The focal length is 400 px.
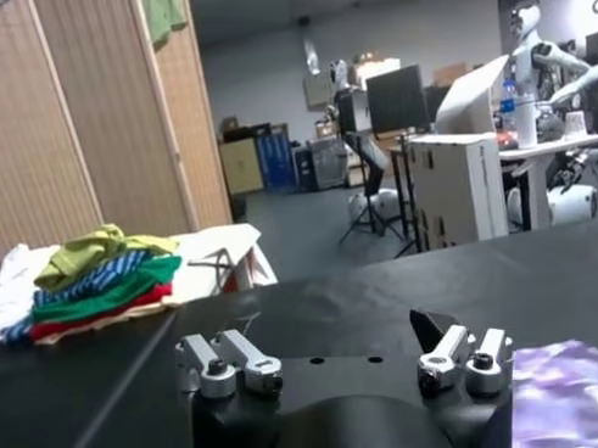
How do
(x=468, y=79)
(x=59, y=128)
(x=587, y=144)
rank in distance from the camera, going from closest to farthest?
(x=587, y=144) < (x=59, y=128) < (x=468, y=79)

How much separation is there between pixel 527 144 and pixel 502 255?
3.416ft

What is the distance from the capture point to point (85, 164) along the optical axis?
2166 millimetres

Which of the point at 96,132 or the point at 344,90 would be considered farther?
the point at 344,90

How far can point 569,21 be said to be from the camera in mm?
5859

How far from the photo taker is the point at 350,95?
329.1cm

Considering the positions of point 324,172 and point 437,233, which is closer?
point 437,233

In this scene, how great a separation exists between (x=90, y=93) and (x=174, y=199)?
0.66 meters

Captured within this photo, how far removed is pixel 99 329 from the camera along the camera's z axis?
2.206 feet

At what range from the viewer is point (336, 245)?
3.49 meters

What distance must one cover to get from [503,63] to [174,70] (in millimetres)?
1930

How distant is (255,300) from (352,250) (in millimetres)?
2705

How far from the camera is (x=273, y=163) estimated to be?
24.444 feet

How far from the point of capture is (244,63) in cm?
686.4

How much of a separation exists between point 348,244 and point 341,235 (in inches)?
12.18

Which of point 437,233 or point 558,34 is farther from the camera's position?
point 558,34

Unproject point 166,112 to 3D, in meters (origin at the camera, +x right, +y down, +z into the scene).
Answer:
(-0.668, -0.563, 2.059)

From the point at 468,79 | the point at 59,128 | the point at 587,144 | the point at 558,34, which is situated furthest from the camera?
the point at 558,34

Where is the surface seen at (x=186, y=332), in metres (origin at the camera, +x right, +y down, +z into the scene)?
(-0.160, 0.157, 0.584)

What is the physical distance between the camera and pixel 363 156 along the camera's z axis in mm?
3794

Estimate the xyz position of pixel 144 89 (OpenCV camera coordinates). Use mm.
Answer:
(-769, -671, 2036)

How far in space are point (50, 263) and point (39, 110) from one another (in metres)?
1.63

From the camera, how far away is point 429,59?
6432 millimetres
